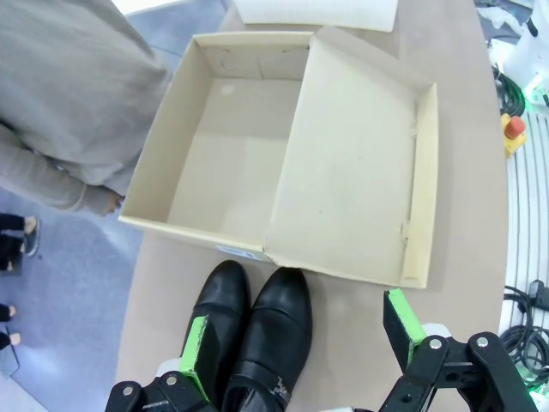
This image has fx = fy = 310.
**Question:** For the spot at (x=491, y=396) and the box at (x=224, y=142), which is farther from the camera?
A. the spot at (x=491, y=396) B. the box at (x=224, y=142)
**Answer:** B

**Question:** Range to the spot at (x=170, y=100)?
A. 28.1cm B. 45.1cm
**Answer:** B

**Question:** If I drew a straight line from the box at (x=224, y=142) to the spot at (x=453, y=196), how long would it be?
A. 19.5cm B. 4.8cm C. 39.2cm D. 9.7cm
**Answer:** C

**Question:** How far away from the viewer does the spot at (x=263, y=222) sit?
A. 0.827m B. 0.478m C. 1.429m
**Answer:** B

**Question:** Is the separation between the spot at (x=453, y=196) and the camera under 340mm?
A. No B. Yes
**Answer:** A

